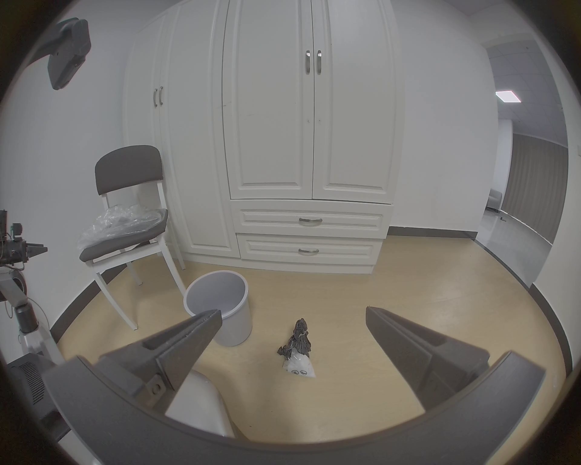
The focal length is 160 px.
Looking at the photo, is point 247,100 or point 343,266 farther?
point 343,266

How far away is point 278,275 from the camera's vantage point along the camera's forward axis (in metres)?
0.91

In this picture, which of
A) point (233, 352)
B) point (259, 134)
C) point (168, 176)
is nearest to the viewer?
point (233, 352)

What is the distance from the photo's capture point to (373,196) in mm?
664

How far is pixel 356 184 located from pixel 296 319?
65.9cm

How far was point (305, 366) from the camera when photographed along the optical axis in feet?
1.38

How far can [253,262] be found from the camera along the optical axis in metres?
0.93

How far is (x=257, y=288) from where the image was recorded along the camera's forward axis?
817mm

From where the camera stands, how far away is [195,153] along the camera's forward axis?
25.55 inches

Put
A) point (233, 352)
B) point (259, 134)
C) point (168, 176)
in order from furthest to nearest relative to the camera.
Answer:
point (168, 176), point (259, 134), point (233, 352)

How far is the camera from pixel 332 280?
2.829ft

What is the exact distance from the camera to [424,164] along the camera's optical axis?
1001 mm

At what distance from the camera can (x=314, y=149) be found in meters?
0.61

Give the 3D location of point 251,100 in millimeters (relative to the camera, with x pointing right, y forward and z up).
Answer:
(-161, 527, 553)

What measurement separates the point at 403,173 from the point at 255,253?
130.4 centimetres

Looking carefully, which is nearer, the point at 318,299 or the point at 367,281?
the point at 318,299

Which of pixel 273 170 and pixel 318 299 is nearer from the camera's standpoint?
pixel 273 170

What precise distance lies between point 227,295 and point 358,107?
957 millimetres

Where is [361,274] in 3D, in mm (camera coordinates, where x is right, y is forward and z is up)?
(435, 890, -251)

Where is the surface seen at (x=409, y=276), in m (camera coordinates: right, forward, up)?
(0.764, 0.837, -0.276)

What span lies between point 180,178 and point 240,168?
14.30 inches

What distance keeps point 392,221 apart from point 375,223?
767 mm

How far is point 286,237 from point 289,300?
31.8 cm
